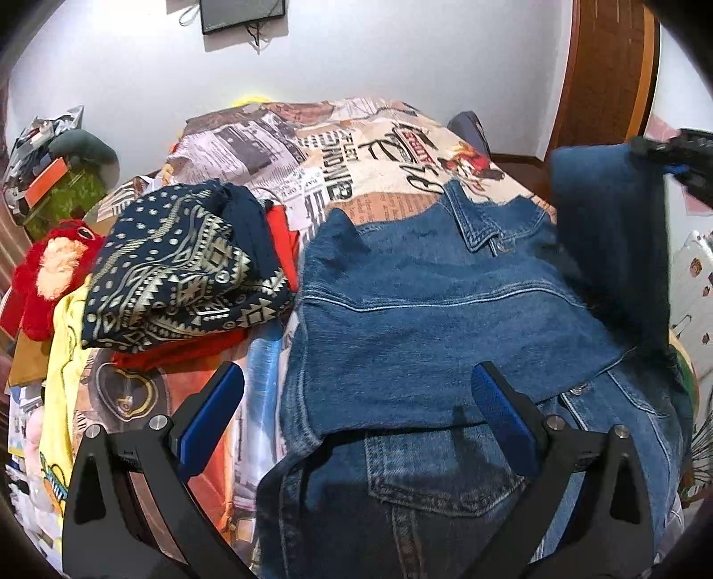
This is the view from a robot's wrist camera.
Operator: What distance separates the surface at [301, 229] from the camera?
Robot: The image puts the surface at [301, 229] at a depth of 37.4 centimetres.
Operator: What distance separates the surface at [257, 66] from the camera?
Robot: The image puts the surface at [257, 66] at a depth of 93.3 centimetres.
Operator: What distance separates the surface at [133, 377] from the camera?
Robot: The image puts the surface at [133, 377] at a depth of 21.9 centimetres.
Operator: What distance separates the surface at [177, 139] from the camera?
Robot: The image puts the surface at [177, 139] at a depth of 106.5 centimetres.
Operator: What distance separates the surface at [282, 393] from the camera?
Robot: The image puts the surface at [282, 393] at a depth of 17.1 centimetres.
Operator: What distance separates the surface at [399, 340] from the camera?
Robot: The image puts the surface at [399, 340] at a depth of 18.7 centimetres.
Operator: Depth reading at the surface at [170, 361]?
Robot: The surface at [170, 361] lies at roughly 24.1 centimetres from the camera.
